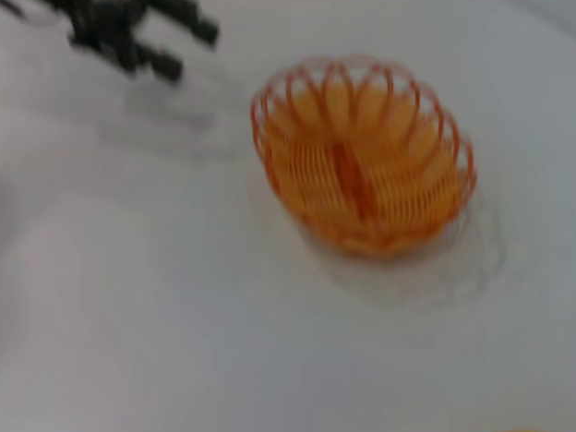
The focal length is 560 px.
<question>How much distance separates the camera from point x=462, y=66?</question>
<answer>Approx. 48.6 centimetres</answer>
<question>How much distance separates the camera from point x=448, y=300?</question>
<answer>Approx. 31.2 centimetres</answer>
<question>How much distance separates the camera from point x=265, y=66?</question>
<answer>Approx. 50.5 centimetres</answer>
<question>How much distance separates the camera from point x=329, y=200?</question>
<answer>Approx. 36.5 centimetres</answer>
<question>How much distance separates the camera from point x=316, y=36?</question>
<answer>Approx. 53.9 centimetres</answer>
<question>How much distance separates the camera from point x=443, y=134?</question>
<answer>Approx. 35.8 centimetres</answer>
